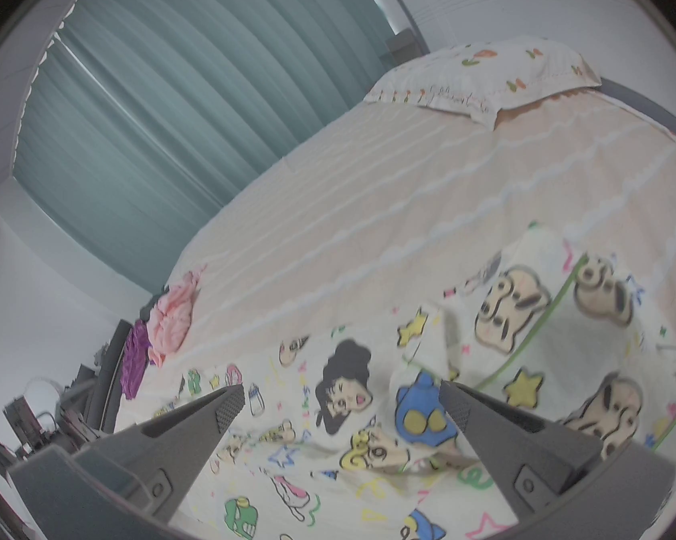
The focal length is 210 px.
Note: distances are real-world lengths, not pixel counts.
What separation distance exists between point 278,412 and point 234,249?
18.53 inches

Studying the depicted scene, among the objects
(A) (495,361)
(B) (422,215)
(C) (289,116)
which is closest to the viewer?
(A) (495,361)

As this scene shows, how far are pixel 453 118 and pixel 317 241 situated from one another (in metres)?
0.35

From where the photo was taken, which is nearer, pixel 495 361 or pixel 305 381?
pixel 495 361

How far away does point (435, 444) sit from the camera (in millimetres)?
93

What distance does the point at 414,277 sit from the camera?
0.18 meters

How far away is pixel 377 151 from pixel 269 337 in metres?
0.40

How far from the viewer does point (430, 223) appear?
0.687ft

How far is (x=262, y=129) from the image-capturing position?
1.16m

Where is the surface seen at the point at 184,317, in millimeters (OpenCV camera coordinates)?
(-391, 114, 444)

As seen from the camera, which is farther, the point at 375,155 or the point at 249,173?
the point at 249,173

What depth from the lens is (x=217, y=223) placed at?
3.225 ft

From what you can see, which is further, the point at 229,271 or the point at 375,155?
the point at 229,271

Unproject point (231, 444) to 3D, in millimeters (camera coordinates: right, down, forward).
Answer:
(-115, 185, 162)

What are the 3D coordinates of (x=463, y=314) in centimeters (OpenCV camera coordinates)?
(9.4, 3.2, 13.8)

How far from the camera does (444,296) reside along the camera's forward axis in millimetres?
154

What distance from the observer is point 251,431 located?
0.557ft

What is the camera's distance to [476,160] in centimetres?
22.4

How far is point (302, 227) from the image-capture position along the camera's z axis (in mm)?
366

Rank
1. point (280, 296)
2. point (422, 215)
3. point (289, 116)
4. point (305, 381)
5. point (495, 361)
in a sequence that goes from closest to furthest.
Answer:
point (495, 361)
point (305, 381)
point (422, 215)
point (280, 296)
point (289, 116)

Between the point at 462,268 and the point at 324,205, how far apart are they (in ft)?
0.90

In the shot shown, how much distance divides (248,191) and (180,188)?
830 mm

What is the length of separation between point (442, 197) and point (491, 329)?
164 millimetres
